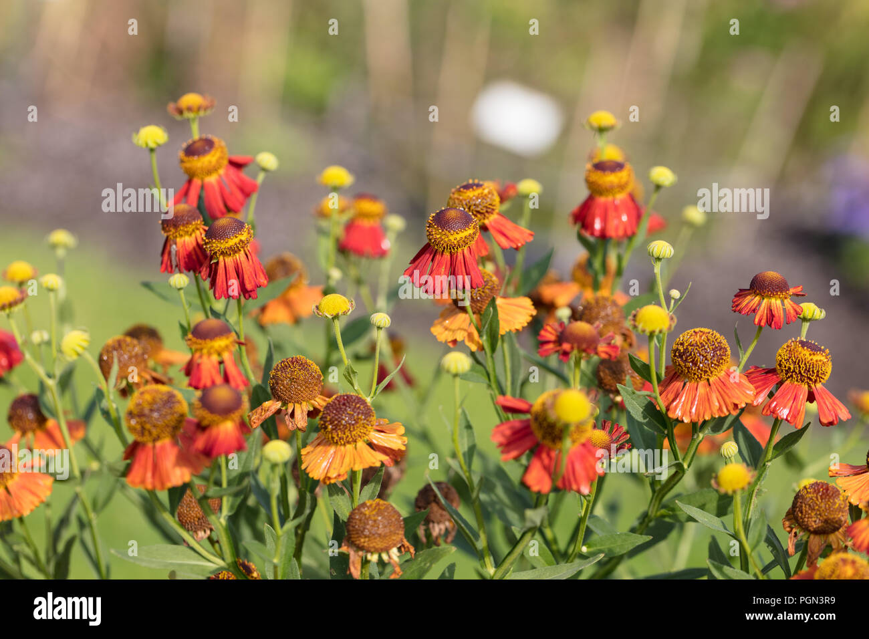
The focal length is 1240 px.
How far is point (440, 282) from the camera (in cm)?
56.4
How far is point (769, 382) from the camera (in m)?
0.549
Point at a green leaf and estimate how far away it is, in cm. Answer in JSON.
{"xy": [170, 558], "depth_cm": 54.0}
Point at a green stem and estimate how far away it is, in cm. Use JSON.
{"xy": [470, 479], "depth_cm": 53.9}
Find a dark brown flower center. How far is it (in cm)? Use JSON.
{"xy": [376, 527], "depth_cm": 50.7}
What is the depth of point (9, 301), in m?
0.604
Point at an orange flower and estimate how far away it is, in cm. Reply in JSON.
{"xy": [547, 445], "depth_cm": 48.8}
